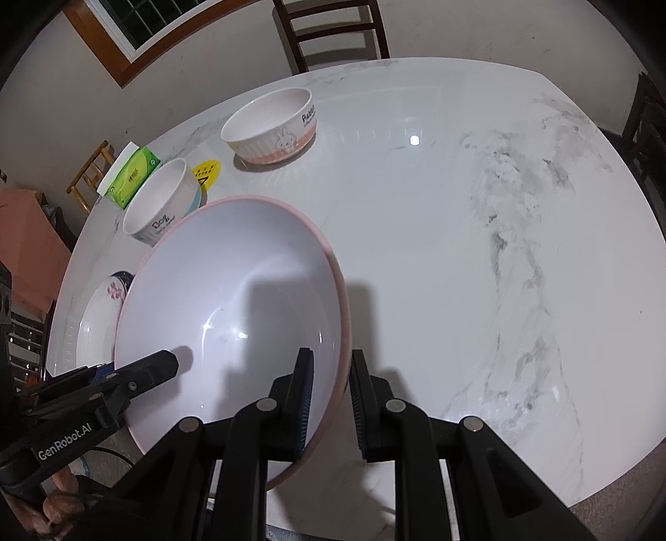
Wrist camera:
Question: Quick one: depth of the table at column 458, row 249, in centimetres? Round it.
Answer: 18

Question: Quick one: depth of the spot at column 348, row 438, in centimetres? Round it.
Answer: 15

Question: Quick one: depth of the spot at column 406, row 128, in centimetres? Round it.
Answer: 25

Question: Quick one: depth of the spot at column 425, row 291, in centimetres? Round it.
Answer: 18

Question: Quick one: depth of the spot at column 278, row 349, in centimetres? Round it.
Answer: 17

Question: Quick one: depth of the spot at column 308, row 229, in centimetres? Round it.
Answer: 11

